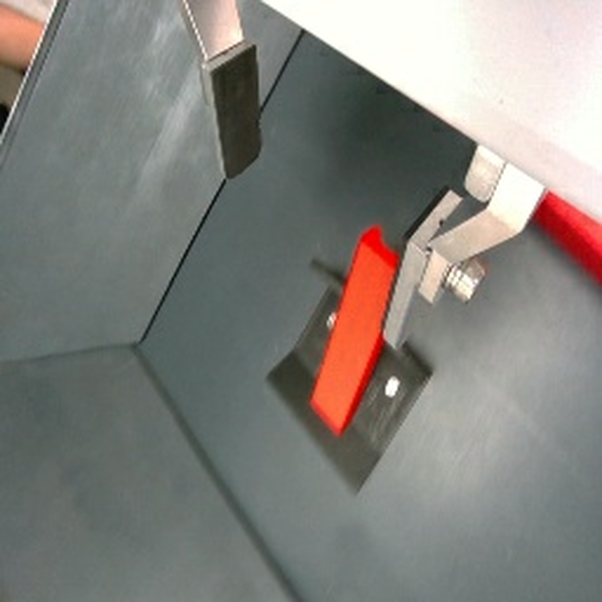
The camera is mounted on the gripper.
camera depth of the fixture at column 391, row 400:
0.35 meters
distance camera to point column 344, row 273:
0.38 meters
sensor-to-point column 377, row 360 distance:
0.35 meters
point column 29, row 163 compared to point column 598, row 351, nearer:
point column 598, row 351
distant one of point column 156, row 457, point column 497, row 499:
point column 156, row 457
